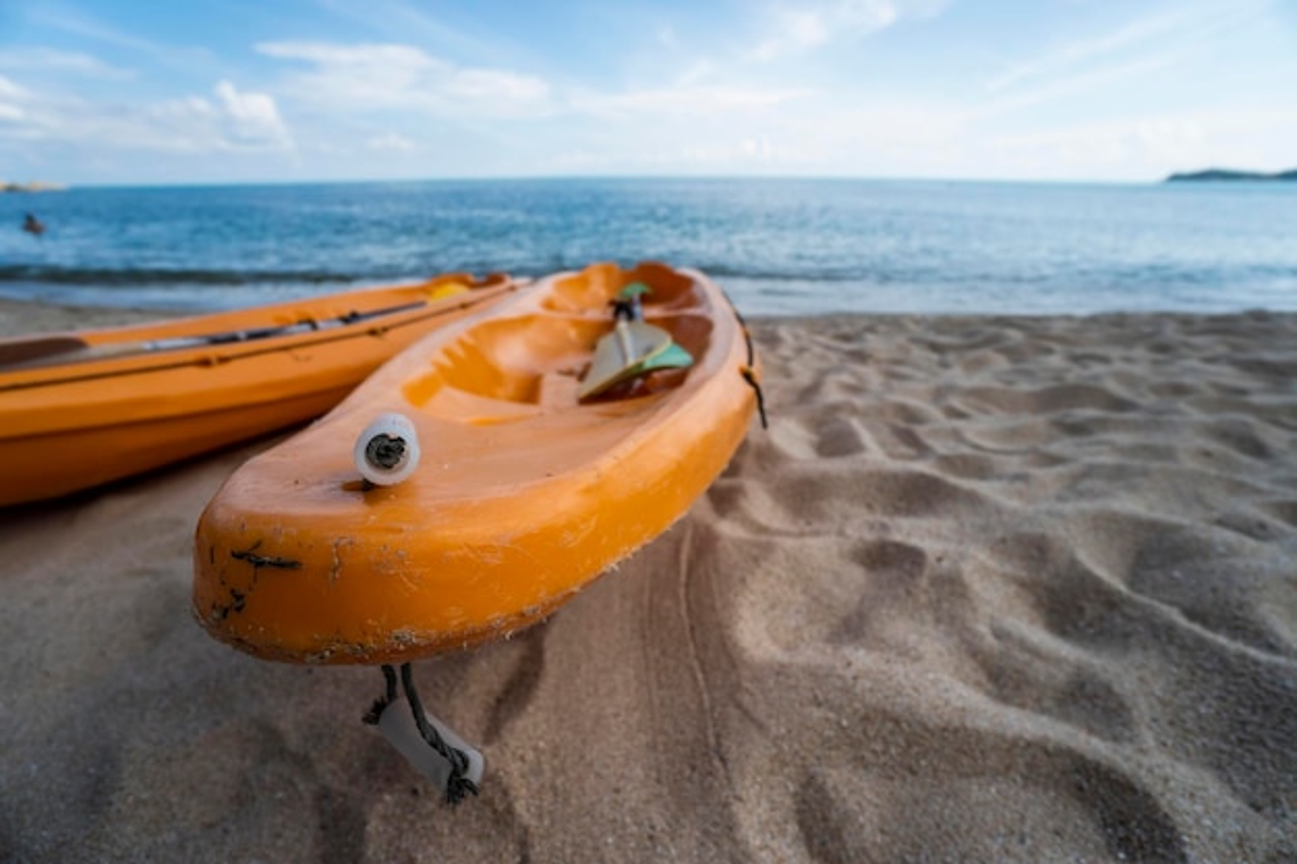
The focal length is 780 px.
Is the paddle located at (630, 349) farther from the camera than the kayak hull located at (475, 481), or is it the other way around?
The paddle

